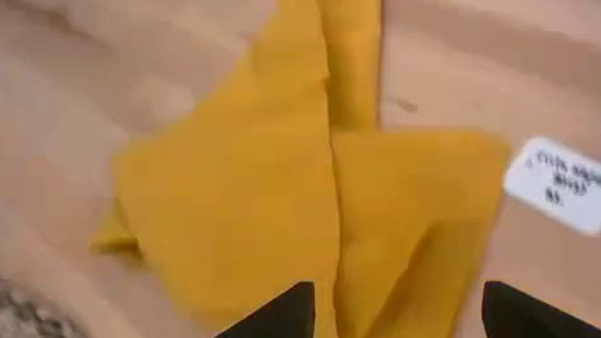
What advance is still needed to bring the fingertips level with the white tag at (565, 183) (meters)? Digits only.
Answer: 0.10
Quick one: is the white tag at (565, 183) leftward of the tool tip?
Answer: no
